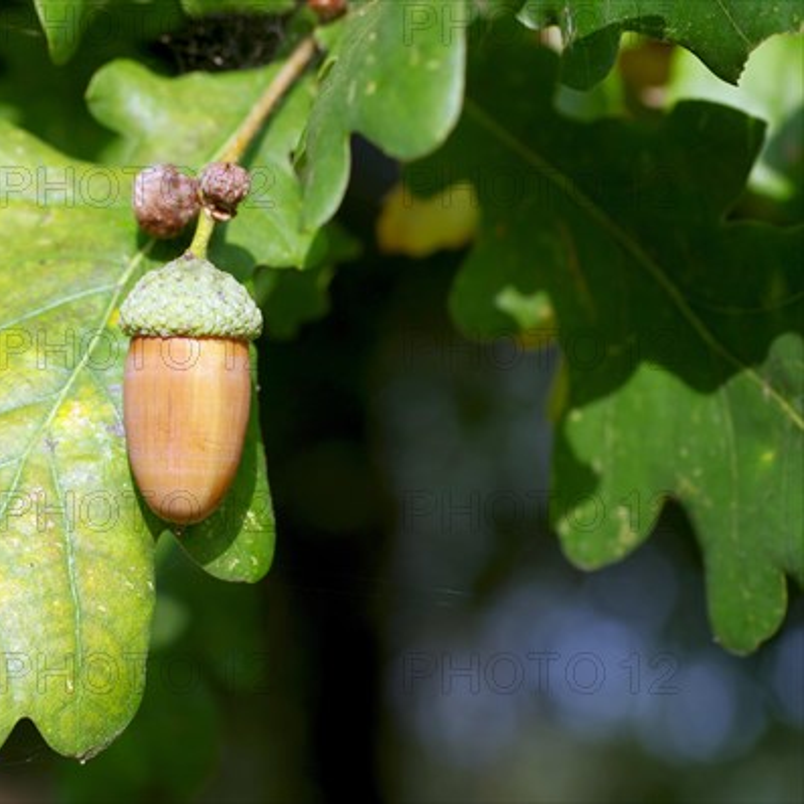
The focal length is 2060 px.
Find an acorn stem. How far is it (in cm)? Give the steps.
Pixel: (266, 102)
Endpoints: (223, 161), (312, 37)
Apparent span = √((312 - 223)² + (161 - 37)²) = 153 px
Real span ≈ 2.0 cm
Distance = focal length · real span / apparent span = 2060 · 2.0 / 153 = 26.9 cm
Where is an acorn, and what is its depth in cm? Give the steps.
Pixel: (187, 385)
Endpoints: (181, 523), (191, 256)
Apparent span = √((191 - 181)² + (523 - 256)²) = 267 px
Real span ≈ 3.0 cm
Distance = focal length · real span / apparent span = 2060 · 3.0 / 267 = 23.1 cm
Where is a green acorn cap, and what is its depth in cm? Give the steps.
Pixel: (191, 304)
Endpoints: (126, 300), (258, 308)
Apparent span = √((258 - 126)² + (308 - 300)²) = 132 px
Real span ≈ 1.5 cm
Distance = focal length · real span / apparent span = 2060 · 1.5 / 132 = 23.4 cm
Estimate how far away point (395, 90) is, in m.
0.226
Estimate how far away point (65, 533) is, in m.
0.239
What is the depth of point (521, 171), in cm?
32.2
